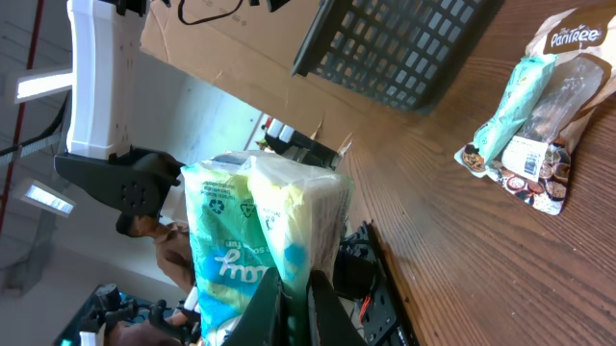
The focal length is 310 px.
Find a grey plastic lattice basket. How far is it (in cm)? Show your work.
Location: (388, 47)
Opposite edges: (298, 54), (467, 54)
Span in pixels = 467 − 298 = 169 px
Actual span ≈ 31.3 cm
Distance from the camera = focal length × actual span ÷ span in pixels = 310 × 31.3 ÷ 169 = 57.4 cm
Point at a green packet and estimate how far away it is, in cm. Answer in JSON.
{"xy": [531, 75], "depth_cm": 33.6}
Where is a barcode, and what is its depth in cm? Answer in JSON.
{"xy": [533, 157], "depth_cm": 32.3}
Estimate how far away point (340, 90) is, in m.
1.007
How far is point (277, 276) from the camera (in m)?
0.086
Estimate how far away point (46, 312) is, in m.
3.974
